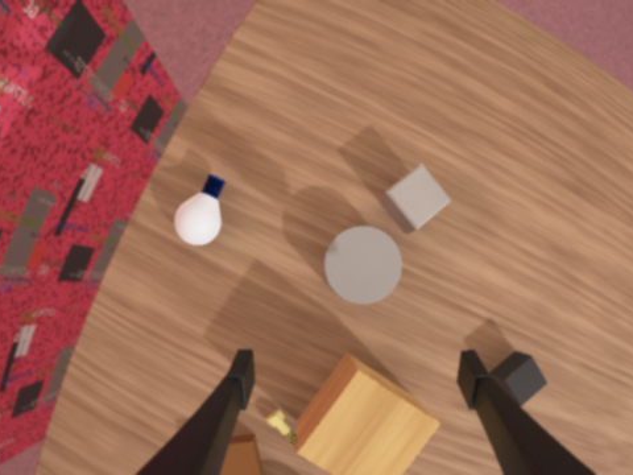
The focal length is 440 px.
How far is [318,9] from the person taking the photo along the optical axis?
278 mm

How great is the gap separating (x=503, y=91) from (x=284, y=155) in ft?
0.523

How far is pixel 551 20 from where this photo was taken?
3.750 ft

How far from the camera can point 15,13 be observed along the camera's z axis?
0.390 m

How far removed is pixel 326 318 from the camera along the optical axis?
0.257 m

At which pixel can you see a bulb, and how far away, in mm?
[201,214], 235 mm

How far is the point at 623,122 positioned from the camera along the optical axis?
279 mm

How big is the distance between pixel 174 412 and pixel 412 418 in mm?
144

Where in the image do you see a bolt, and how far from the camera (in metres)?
(281, 426), 0.242 metres

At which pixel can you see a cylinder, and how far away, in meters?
[363, 265], 0.237 meters

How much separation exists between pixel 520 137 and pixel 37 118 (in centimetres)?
61.1

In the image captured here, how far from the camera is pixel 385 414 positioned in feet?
0.660

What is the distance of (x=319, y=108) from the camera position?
27.0 centimetres

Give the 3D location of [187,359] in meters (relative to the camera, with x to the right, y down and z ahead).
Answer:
(-0.078, 0.074, 0.251)

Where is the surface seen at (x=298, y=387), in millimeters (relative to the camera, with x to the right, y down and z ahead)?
(-11, 90, 252)

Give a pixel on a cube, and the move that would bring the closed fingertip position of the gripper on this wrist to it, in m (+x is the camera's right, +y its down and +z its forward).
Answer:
(363, 424), offset (0.005, 0.036, 0.021)

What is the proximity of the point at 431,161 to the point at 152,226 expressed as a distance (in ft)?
0.591

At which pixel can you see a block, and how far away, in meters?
[414,199], 0.238 meters

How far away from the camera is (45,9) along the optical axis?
0.435 m
